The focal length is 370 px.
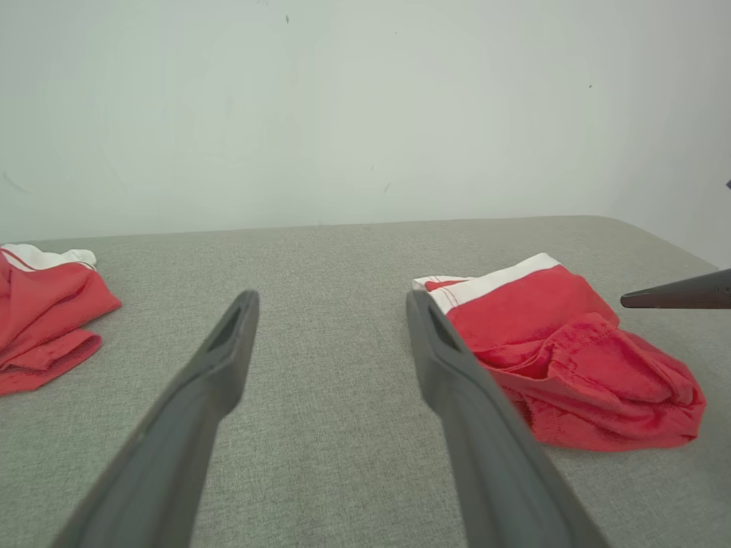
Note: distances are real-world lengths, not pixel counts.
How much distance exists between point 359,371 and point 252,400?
75mm

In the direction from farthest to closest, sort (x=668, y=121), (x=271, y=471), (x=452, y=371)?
1. (x=668, y=121)
2. (x=271, y=471)
3. (x=452, y=371)

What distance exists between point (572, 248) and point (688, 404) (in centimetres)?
30.2

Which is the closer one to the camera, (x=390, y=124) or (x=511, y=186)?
(x=390, y=124)

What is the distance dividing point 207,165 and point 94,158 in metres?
0.156

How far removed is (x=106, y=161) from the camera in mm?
495

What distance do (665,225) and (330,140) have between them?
3.074ft

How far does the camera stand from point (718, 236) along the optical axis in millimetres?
1132

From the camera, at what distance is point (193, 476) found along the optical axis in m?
0.065

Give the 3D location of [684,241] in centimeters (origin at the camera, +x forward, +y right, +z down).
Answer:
(108.1, 87.3, -8.9)

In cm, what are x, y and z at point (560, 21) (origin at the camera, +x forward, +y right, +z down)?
(62.3, 32.2, -41.7)

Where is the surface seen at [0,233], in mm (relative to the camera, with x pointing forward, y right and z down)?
(492, -546, -60)

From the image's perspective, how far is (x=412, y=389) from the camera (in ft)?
0.856

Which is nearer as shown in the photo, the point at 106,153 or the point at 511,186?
the point at 106,153

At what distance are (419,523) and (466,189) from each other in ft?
2.062

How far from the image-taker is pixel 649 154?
0.856 meters

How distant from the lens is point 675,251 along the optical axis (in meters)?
0.572

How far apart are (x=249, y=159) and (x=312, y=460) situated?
18.77 inches

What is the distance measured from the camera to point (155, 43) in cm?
44.6

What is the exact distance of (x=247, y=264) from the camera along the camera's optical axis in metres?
0.364

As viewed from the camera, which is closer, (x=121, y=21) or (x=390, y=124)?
(x=121, y=21)

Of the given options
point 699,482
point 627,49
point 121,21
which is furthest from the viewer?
point 627,49

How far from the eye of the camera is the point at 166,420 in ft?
0.208
